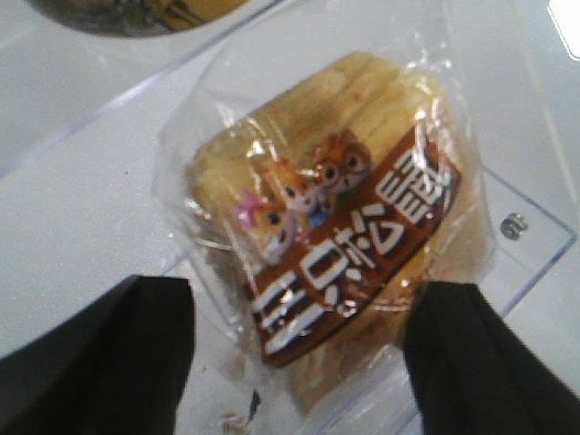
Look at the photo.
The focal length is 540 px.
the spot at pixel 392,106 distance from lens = 130mm
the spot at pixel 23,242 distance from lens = 315mm
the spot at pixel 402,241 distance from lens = 122mm
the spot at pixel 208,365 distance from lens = 277mm
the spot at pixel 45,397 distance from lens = 72mm
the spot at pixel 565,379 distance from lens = 266mm
